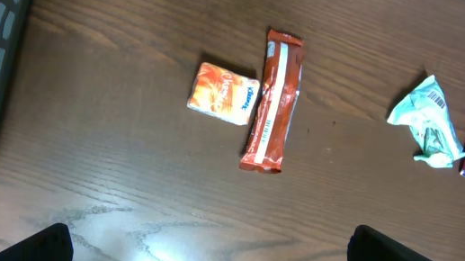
gripper advance to level with the orange packet at pixel <263, 158> (mm) ... 232
remaining TCP advance to the teal packet at pixel <420, 112> (mm) ... 288
the teal packet at pixel <420, 112> lateral offset from jaws (mm; positive means right) ... 280
the orange packet at pixel <263, 158> horizontal side vs hand ... right
